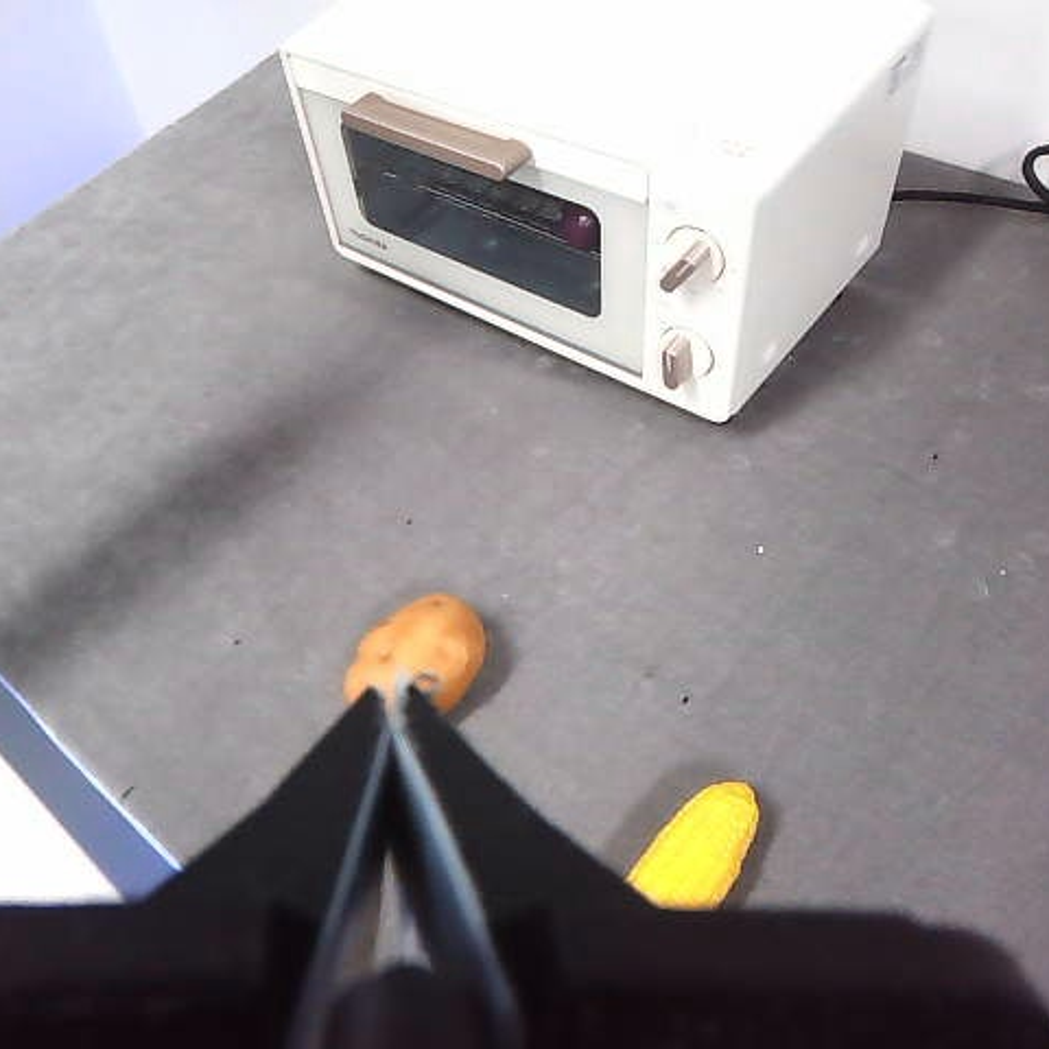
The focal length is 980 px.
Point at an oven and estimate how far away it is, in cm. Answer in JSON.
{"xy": [770, 132], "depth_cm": 52.6}
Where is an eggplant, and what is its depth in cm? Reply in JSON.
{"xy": [578, 226], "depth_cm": 60.2}
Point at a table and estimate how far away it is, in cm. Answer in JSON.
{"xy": [228, 435], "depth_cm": 74.2}
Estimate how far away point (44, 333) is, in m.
0.850
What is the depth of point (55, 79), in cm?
154.8
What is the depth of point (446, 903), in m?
0.088
